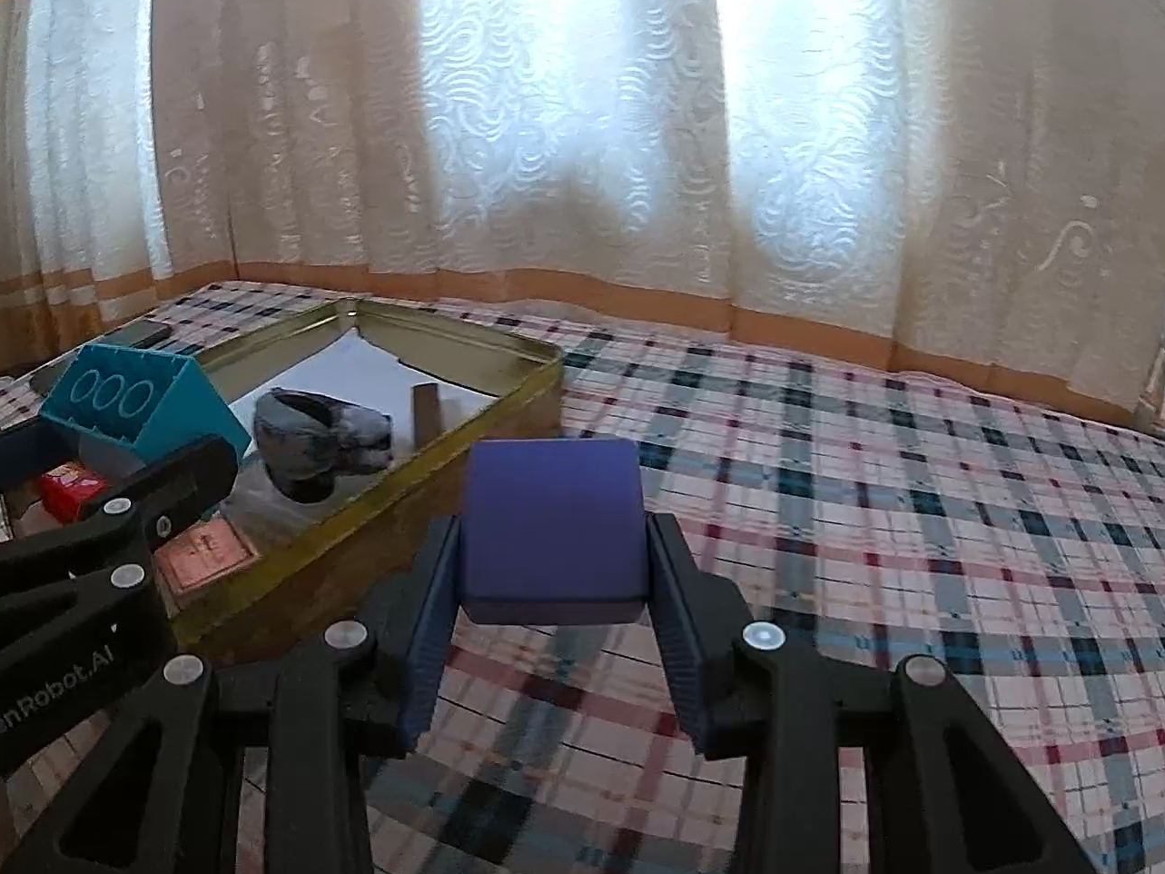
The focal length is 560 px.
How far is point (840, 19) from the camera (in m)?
0.302
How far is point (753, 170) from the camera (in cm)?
39.8
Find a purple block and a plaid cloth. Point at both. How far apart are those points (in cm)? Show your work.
Purple block: at (555, 547), depth ≈ 10.9 cm
Plaid cloth: at (540, 760), depth ≈ 14.8 cm
Offset across the image ≈ 8.7 cm
Depth offset = 14.8 - 10.9 = 3.9 cm
Total distance = √(offset across the image² + depth offset²) = √(8.7² + 3.9²) = 9.5 cm
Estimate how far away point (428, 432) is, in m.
0.268
